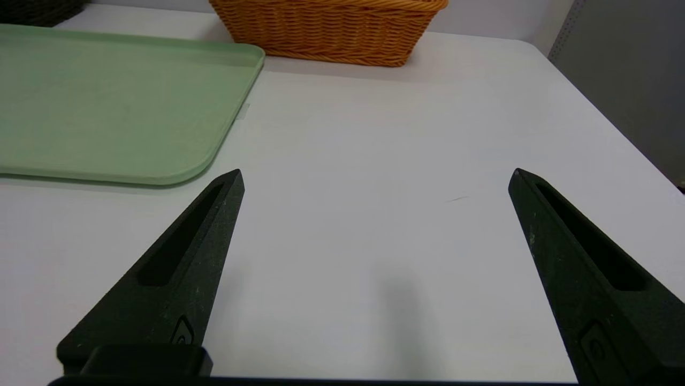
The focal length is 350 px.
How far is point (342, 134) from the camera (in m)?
0.331
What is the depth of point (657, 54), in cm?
65.8
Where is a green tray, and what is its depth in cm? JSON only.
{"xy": [112, 102], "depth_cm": 33.9}
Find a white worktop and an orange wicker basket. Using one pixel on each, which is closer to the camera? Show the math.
White worktop: at (375, 123), depth ≈ 35.0 cm
Orange wicker basket: at (331, 32), depth ≈ 42.1 cm
Compare the depths: 35.0 < 42.1
Closer: white worktop
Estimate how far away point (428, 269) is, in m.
0.225
